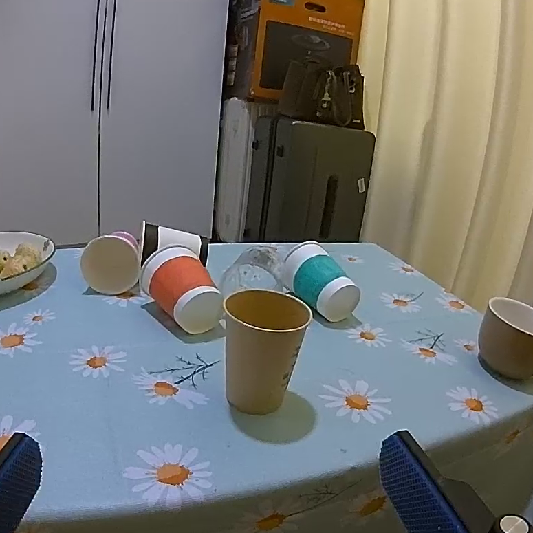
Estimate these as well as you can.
**Question:** Quick check: width of the tan paper cup at (x=109, y=264), in centimeters? Format: JSON
**Answer:** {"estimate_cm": 7.5}

**Question:** How far does the camera sit from the tan paper cup at (x=109, y=264), in centimeters? Format: JSON
**Answer:** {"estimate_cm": 51.4}

